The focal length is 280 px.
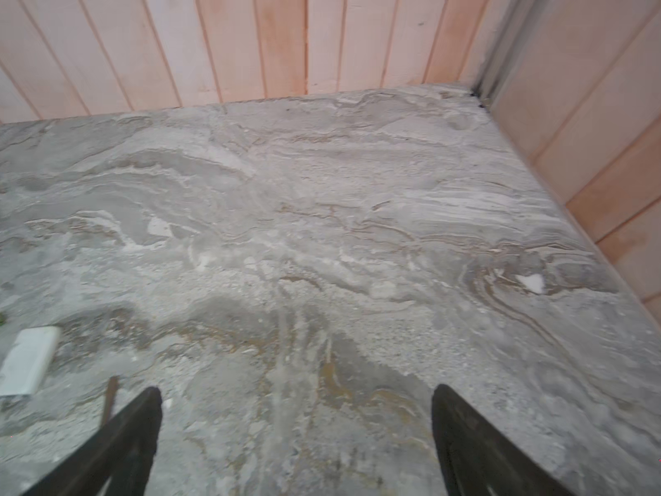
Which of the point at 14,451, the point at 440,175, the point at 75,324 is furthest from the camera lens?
the point at 440,175

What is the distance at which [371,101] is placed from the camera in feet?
1.340

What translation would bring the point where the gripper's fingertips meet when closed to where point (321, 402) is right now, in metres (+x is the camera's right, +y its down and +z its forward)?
(0.006, 0.056, 0.109)

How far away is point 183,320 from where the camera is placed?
22.4cm

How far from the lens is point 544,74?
1.268 feet

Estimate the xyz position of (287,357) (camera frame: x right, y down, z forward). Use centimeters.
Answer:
(-3.5, 8.0, 21.7)

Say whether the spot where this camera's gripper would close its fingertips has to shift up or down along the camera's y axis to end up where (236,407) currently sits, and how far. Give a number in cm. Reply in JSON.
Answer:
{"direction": "down", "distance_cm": 5.9}

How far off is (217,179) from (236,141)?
6.7 cm

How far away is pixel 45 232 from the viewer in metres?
0.259

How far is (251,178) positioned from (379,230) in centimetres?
15.7

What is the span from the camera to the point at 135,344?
21.1cm

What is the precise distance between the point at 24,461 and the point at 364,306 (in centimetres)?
26.4

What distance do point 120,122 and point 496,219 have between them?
494mm

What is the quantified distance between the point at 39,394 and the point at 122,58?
15.57 inches

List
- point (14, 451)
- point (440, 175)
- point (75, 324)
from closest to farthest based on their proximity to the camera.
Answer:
point (14, 451), point (75, 324), point (440, 175)

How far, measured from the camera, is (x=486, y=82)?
44.8 cm

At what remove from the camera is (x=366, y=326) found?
235 millimetres

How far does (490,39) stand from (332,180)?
32.5 centimetres

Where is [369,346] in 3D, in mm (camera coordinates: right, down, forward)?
(29, 73, 227)

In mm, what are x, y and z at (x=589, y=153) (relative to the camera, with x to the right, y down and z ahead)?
(284, -99, 347)

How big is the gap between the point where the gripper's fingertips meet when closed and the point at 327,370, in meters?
0.127

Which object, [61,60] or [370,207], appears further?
[61,60]

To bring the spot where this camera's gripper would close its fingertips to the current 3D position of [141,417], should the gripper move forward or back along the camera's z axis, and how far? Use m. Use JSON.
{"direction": "back", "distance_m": 0.022}

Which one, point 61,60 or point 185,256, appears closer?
point 185,256

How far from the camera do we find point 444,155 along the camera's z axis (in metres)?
0.352

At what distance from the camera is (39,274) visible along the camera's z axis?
235mm
